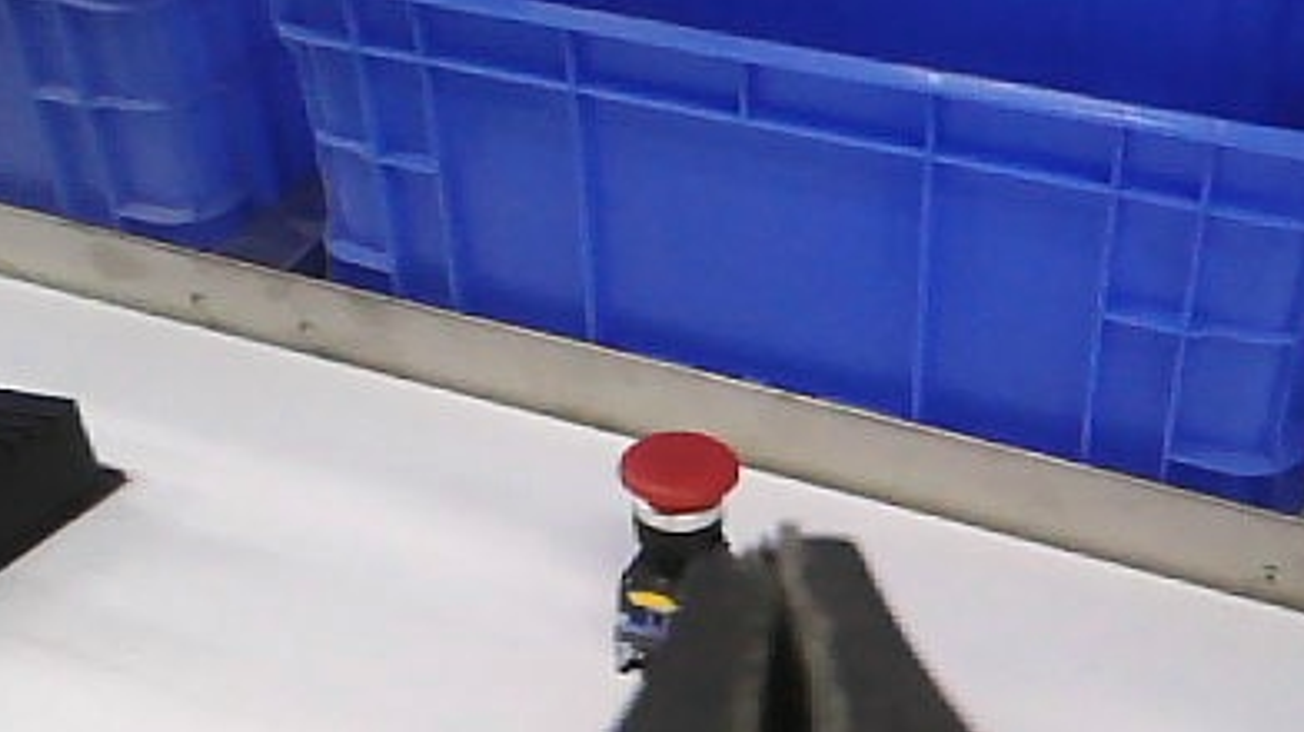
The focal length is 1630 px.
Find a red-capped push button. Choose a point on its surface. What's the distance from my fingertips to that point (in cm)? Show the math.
Where the fingertips would meet: at (790, 671), depth ≈ 11.7 cm
Red-capped push button: at (680, 474), depth ≈ 50.9 cm
Ahead = object depth - fingertip depth = 50.9 - 11.7 = 39.2 cm
Right of the fingertips ≈ -2.4 cm
Down from the fingertips ≈ 4.6 cm
Straight-line distance = √(ahead² + right² + down²) = √(39.2² + (-2.4)² + 4.6²) = 39.5 cm
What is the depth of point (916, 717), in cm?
8.8
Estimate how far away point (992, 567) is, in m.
0.598
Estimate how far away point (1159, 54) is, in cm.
83.2
